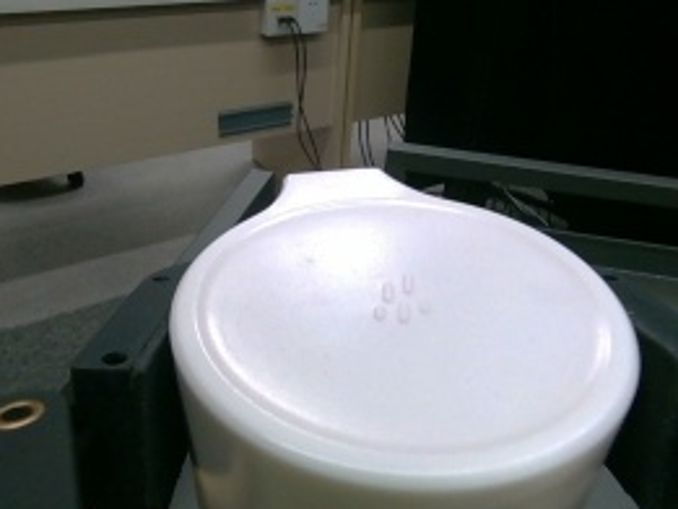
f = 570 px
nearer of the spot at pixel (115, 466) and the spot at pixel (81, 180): the spot at pixel (115, 466)
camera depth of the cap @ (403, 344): 7 centimeters
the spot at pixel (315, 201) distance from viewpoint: 9 centimeters
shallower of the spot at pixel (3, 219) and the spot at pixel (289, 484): the spot at pixel (289, 484)
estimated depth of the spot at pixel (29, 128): 122 centimeters
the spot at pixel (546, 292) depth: 8 centimeters
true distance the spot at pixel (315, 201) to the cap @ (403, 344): 3 centimeters
